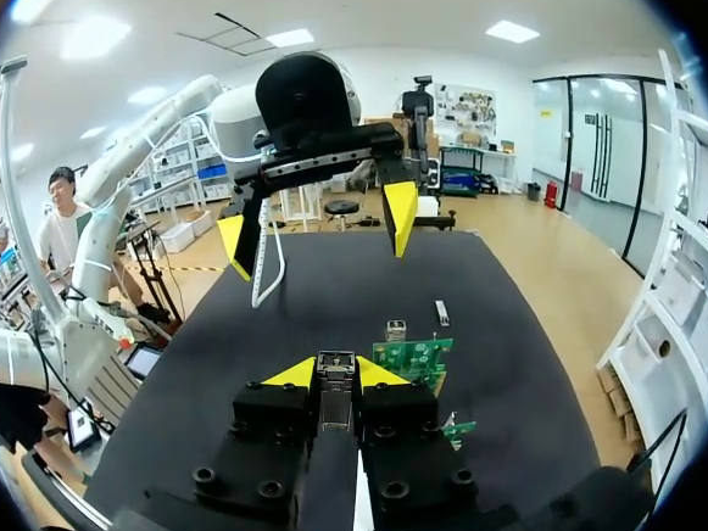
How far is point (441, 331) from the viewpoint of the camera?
0.391 metres

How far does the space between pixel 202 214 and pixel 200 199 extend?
119.0 cm

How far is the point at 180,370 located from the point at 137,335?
1482mm

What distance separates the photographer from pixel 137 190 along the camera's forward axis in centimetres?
317.9

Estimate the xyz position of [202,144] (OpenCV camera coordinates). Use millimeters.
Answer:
(-2592, -2113, 3534)

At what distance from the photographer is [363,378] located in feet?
0.296

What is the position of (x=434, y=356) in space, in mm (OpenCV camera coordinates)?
(67, 75, 198)

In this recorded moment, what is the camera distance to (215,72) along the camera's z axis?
2995 mm

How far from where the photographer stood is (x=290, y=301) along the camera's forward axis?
0.478 m

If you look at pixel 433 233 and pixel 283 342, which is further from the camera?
pixel 433 233

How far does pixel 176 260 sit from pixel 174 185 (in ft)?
3.562

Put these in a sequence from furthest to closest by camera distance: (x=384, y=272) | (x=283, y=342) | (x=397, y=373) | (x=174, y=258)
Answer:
(x=174, y=258)
(x=384, y=272)
(x=283, y=342)
(x=397, y=373)

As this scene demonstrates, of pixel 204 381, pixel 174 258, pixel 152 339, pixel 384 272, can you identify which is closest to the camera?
pixel 204 381

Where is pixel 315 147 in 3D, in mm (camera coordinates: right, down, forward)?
(-30, -91, 183)

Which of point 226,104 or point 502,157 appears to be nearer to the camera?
point 226,104

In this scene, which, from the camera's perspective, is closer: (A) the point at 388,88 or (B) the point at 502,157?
(A) the point at 388,88

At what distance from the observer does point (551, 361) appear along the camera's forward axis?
0.297m

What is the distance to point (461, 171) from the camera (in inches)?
134.10

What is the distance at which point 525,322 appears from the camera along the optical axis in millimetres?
380

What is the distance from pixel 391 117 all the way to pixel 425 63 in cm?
111.4

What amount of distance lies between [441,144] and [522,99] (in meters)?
1.852

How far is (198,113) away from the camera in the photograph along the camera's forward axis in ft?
1.616

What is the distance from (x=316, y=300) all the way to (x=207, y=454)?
333 millimetres
